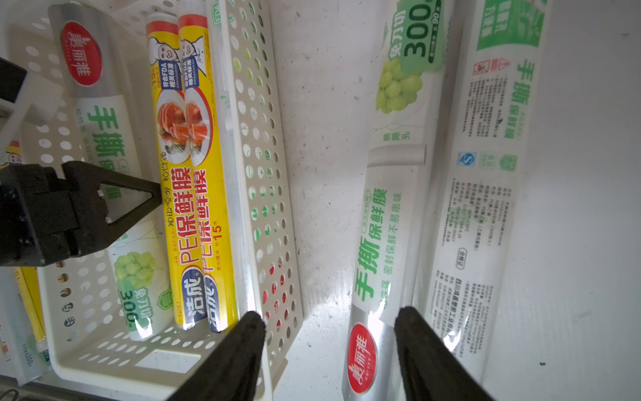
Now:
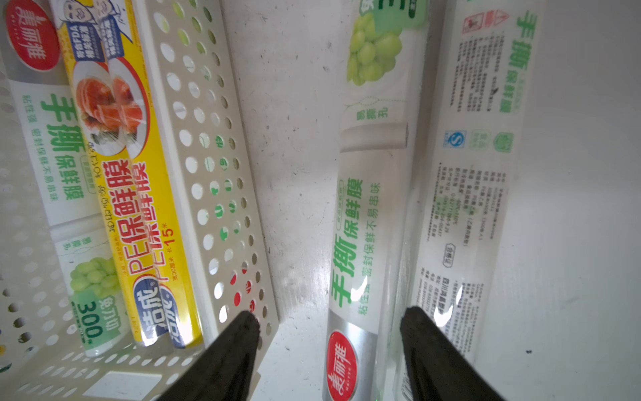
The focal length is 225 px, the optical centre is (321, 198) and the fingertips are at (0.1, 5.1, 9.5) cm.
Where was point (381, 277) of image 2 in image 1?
[400, 275]
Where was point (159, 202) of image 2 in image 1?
[213, 202]
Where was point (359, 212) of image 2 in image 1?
[383, 217]
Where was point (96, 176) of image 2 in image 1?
[164, 179]
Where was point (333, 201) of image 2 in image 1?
[359, 209]
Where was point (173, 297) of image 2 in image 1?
[215, 286]
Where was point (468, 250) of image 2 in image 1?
[478, 254]
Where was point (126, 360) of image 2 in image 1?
[169, 341]
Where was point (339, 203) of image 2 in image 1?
[365, 209]
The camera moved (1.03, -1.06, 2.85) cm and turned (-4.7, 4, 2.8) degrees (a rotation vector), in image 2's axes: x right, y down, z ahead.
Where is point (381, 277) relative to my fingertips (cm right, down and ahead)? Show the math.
Match in image 1: (400, 275)
Lens distortion: small
Without the rotation = (400, 275) rotated by (4.7, -4, -2.8) degrees = (384, 250)
Disparity in y = 250 - 277 = -27 px
Pixels from centre = 250 - 198 = 52 px
Depth = (focal length * move down - pixels from centre * move ahead) / disparity = (225 * (-1.06) - 52 * 2.85) / (-27) = (-238.5 - 148.2) / (-27) = -386.7 / (-27) = 14.3 cm
Right of the camera ≈ 3.8 cm
Down from the camera ≈ 4.7 cm
Offset = (right, down, depth) - fingertips = (3.8, 4.7, 14.3) - (0.1, 5.1, 9.5) = (3.7, -0.4, 4.8) cm
Is that point where the fingertips would close? no
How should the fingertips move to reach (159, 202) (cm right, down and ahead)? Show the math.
Match in image 1: (213, 202)
Lens distortion: small
Without the rotation = (213, 202) rotated by (4.7, -4, -2.8) degrees = (193, 189)
Disparity in x = 193 - 159 = 34 px
Pixels from centre = 193 - 321 = -128 px
Depth = (focal length * move right - pixels from centre * move ahead) / disparity = (225 * 1.03 - (-128) * 2.85) / 34 = (231.75 - (-364.8)) / 34 = 596.55 / 34 = 17.5 cm
Right of the camera = (x - centre x) * depth / focal length = (159 - 321) * 17.5 / 225 = -12.6 cm
Down from the camera = (y - centre y) * depth / focal length = (202 - 198) * 17.5 / 225 = 0.3 cm
Offset = (right, down, depth) - fingertips = (-12.6, 0.3, 17.5) - (0.1, 5.1, 9.5) = (-12.7, -4.8, 8.0) cm
Is that point where the fingertips would close? no
